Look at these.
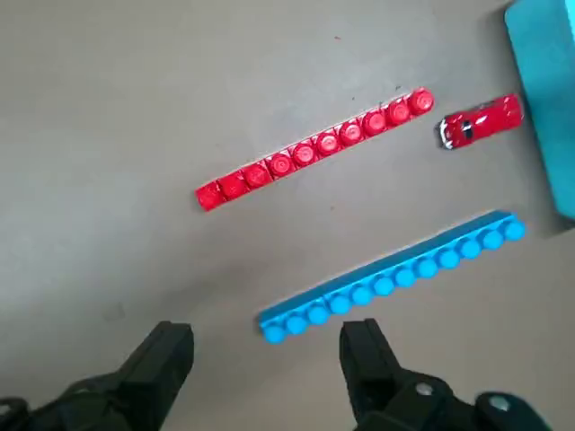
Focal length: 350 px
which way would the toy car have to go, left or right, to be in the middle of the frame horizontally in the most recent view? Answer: left
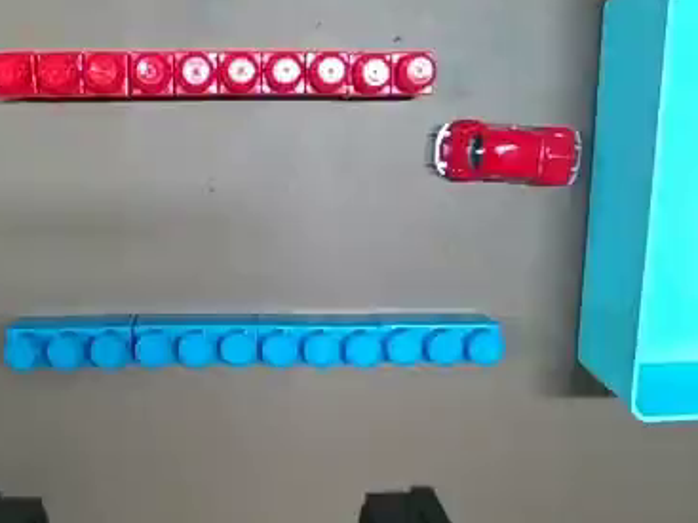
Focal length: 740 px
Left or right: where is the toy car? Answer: right
